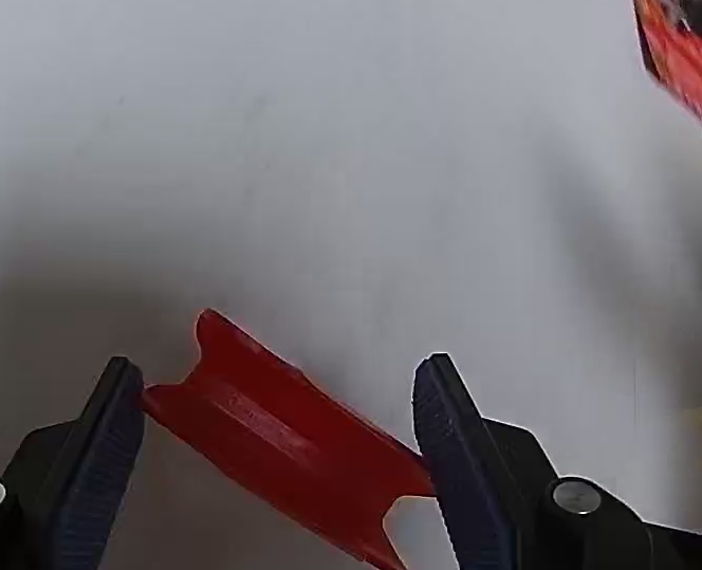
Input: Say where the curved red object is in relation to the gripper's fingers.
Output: The curved red object is between the two gripper fingers.
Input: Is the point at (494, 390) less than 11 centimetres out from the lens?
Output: no
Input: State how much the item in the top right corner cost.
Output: Can't tell from the photo
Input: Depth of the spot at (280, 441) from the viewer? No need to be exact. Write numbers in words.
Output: fourteen centimetres
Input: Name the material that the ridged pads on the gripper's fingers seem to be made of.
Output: Rubber or soft plastic
